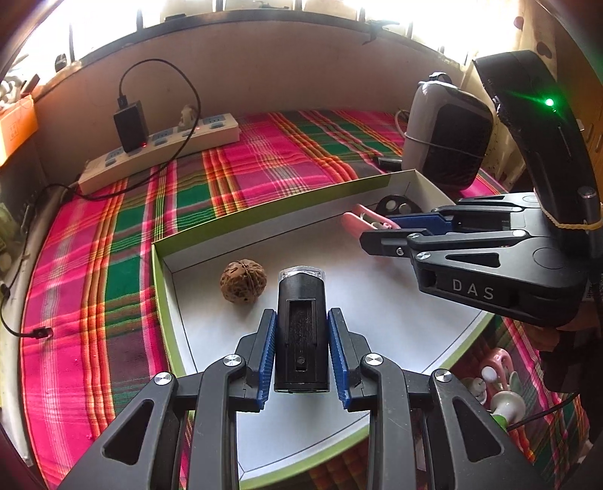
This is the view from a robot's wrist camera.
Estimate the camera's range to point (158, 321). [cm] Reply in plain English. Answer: The range from the camera to point (158, 321) is 13.3 centimetres.
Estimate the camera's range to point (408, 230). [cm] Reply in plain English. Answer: The range from the camera to point (408, 230) is 13.1 centimetres.
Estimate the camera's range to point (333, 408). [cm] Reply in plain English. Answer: The range from the camera to point (333, 408) is 10.9 centimetres.
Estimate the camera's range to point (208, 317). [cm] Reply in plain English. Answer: The range from the camera to point (208, 317) is 13.7 centimetres.
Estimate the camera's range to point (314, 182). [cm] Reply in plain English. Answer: The range from the camera to point (314, 182) is 23.3 centimetres.
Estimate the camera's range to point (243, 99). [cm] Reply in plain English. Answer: The range from the camera to point (243, 99) is 34.4 centimetres.
